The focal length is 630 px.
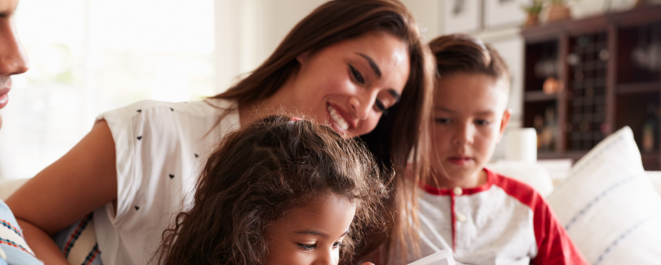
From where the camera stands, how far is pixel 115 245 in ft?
3.67

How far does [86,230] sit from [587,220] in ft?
3.92

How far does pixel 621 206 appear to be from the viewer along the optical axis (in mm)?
1626

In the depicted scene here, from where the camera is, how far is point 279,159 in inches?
33.4

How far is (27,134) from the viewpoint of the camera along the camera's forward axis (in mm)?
5157

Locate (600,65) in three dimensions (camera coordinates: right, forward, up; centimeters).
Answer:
(186, 434, 46)

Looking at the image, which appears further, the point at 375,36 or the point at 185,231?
the point at 375,36

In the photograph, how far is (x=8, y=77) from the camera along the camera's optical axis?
1.92 ft

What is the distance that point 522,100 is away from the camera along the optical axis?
5.03 metres

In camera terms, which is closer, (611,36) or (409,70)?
(409,70)

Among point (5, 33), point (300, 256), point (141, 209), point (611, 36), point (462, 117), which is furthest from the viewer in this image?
point (611, 36)

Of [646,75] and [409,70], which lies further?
[646,75]

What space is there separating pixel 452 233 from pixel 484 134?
0.72ft

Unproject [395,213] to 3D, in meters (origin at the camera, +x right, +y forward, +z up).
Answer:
(0.12, 1.19, -0.16)

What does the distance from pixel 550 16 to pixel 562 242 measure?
3599mm

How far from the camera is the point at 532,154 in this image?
2.48 m

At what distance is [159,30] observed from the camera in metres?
5.60

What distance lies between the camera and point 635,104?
426 centimetres

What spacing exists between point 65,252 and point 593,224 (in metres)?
1.24

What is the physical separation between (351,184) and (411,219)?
417 millimetres

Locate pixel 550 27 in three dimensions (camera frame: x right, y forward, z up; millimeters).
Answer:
(1595, 4571, 760)

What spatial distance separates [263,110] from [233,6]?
477cm

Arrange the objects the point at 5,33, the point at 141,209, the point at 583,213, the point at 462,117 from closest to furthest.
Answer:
the point at 5,33 < the point at 141,209 < the point at 462,117 < the point at 583,213
